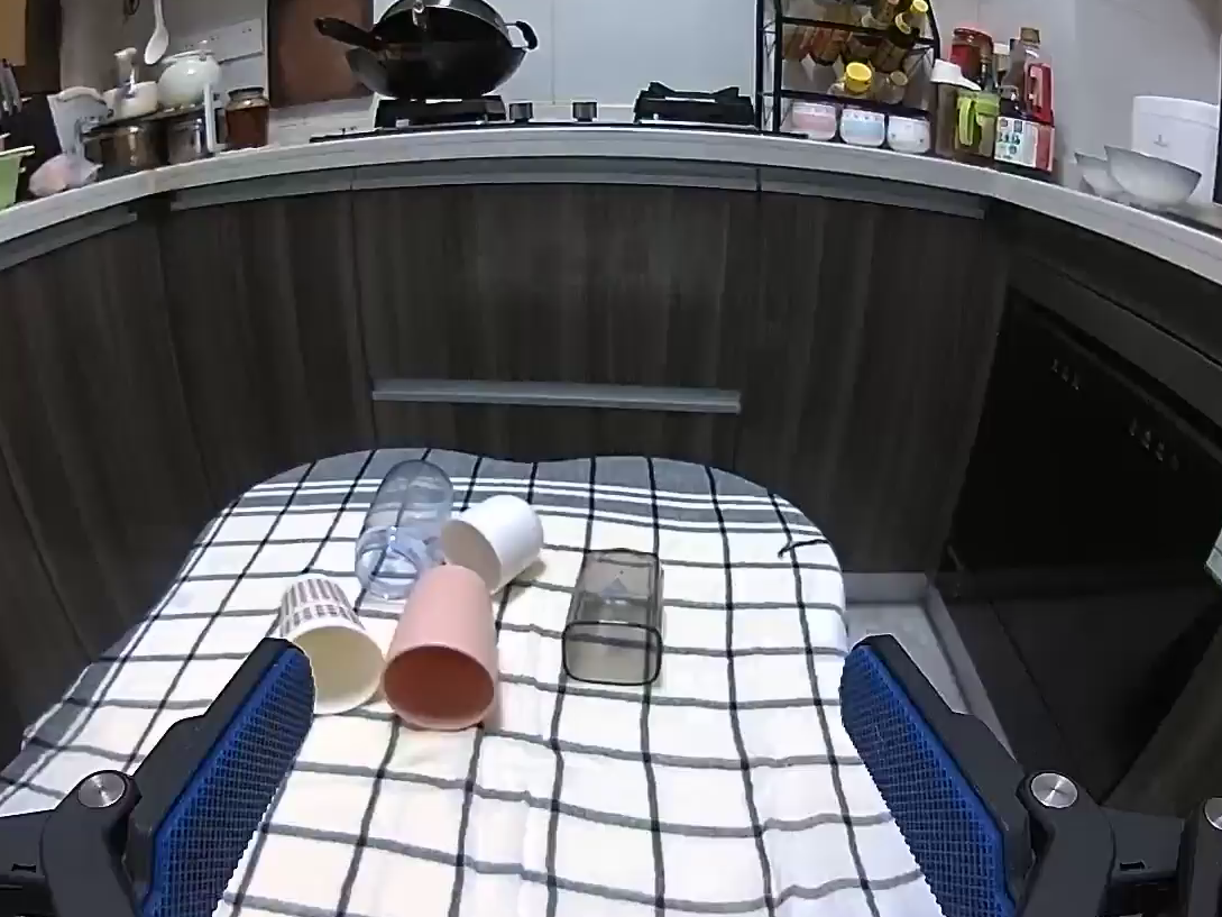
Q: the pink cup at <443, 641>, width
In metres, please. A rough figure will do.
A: 0.07 metres
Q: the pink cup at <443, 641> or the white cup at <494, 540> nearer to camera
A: the pink cup
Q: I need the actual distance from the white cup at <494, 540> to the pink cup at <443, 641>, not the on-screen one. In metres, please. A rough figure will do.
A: 0.13 metres
